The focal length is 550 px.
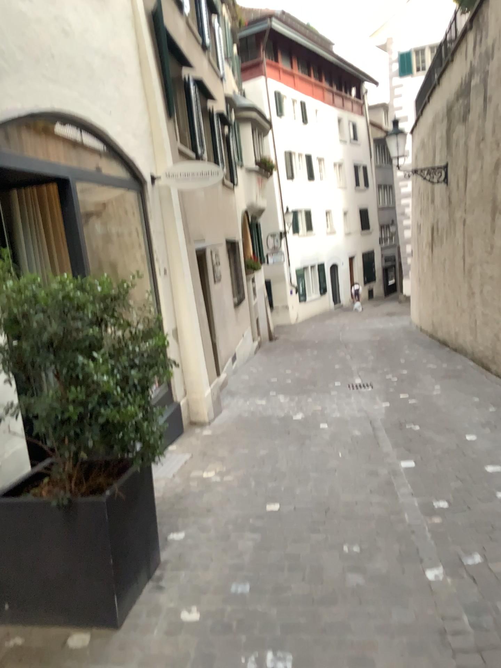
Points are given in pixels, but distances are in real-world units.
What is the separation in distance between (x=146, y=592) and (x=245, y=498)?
1.25 metres

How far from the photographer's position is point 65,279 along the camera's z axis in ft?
8.22

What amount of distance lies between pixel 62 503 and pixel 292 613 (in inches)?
44.9

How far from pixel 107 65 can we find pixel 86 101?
791mm

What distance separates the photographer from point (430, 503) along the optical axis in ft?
11.9

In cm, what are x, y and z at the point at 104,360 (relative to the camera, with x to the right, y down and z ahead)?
(-66, 13, 248)

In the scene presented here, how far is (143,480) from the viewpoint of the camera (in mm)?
2832

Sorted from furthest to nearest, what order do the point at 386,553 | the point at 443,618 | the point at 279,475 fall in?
1. the point at 279,475
2. the point at 386,553
3. the point at 443,618

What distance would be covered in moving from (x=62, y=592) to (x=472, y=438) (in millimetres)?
3615

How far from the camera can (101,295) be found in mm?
2559

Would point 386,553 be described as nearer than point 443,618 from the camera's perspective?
No

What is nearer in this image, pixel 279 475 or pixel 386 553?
pixel 386 553

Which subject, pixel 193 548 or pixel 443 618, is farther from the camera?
pixel 193 548

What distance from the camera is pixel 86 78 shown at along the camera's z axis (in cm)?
430

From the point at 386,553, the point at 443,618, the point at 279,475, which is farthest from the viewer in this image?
the point at 279,475

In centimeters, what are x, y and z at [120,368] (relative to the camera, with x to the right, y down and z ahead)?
(-61, 17, 255)

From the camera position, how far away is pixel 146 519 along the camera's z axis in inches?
112

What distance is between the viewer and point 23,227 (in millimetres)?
4414

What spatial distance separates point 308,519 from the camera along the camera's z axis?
3.51 metres

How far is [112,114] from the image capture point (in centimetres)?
477

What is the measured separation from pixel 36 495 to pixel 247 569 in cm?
116

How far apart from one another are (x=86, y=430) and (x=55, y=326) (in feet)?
1.57

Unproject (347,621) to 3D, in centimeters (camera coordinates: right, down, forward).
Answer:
(42, 127, 244)
